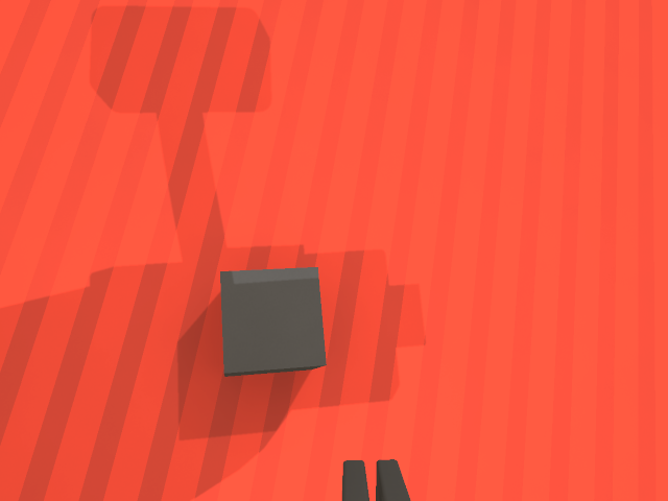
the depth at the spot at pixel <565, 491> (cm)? ~25.1 centimetres
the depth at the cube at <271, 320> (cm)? ~20.6 centimetres
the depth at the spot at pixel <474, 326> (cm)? ~26.4 centimetres
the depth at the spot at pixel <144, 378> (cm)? ~22.8 centimetres
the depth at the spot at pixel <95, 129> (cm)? ~25.3 centimetres
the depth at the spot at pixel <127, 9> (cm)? ~27.4 centimetres
